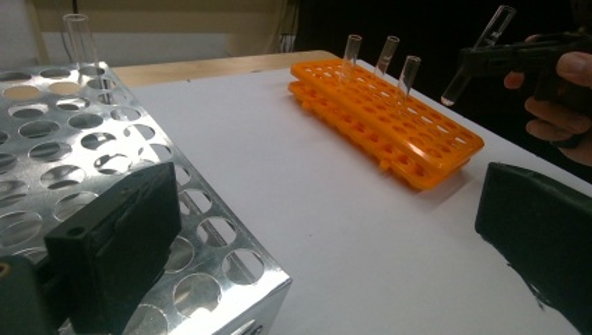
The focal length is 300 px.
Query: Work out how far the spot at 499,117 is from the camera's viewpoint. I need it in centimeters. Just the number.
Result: 98
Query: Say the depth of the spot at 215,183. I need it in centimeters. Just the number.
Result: 28
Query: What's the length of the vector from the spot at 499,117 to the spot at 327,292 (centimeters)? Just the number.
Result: 102
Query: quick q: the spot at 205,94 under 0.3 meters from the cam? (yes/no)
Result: no
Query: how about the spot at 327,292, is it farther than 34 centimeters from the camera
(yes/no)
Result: no
